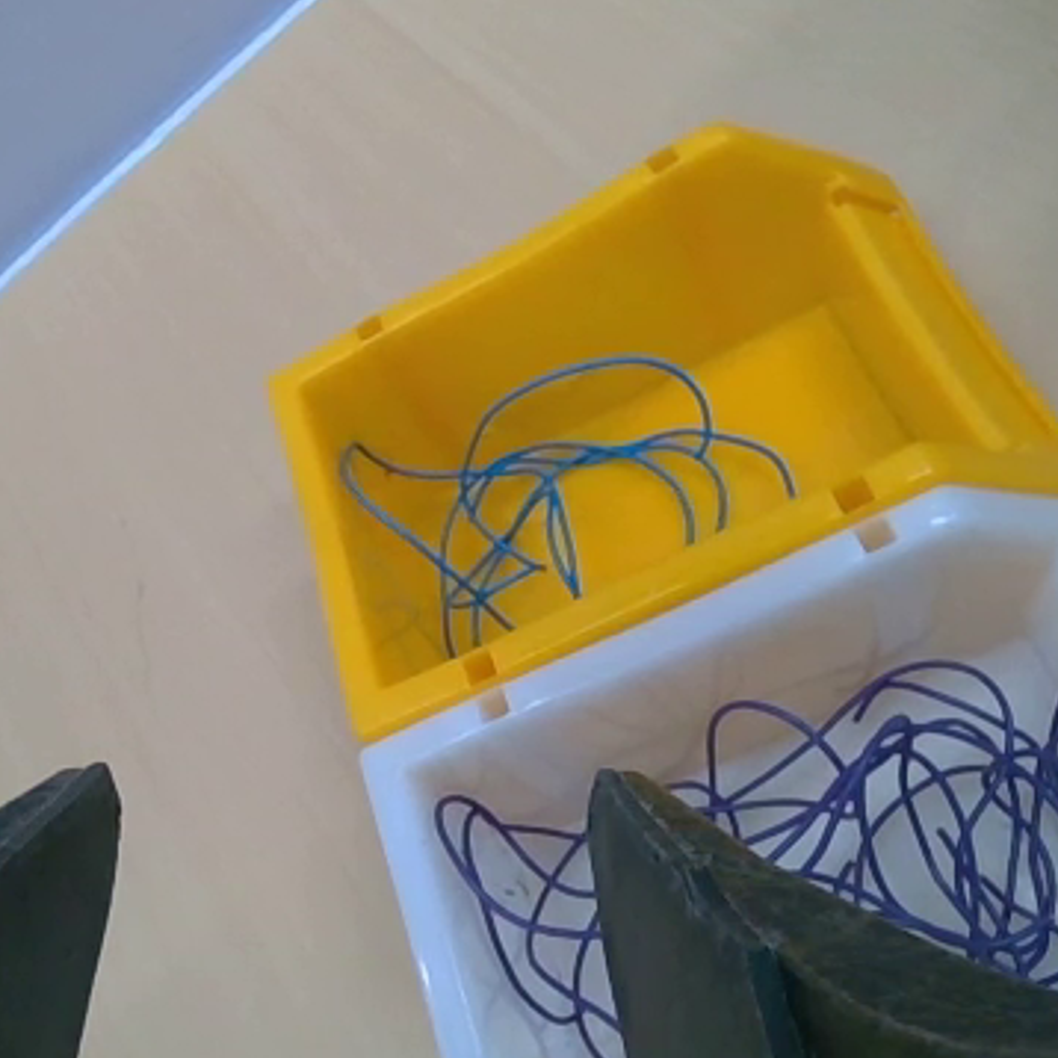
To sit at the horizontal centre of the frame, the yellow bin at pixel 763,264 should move left.
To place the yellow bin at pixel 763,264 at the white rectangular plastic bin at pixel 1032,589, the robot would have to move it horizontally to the right in the image.
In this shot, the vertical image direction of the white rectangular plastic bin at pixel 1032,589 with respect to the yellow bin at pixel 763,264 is down.
